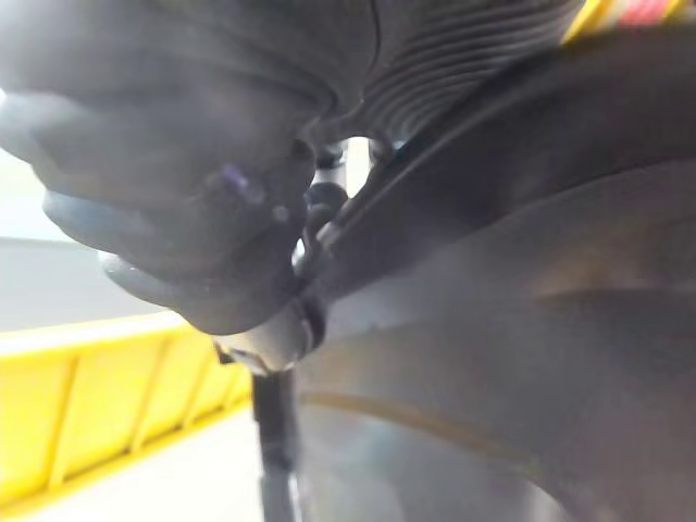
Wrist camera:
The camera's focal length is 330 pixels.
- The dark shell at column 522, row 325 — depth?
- 10.6cm
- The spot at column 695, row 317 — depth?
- 7.0cm
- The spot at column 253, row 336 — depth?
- 9.5cm
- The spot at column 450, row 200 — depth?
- 8.7cm
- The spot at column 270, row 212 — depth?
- 7.3cm
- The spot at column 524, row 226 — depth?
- 8.0cm
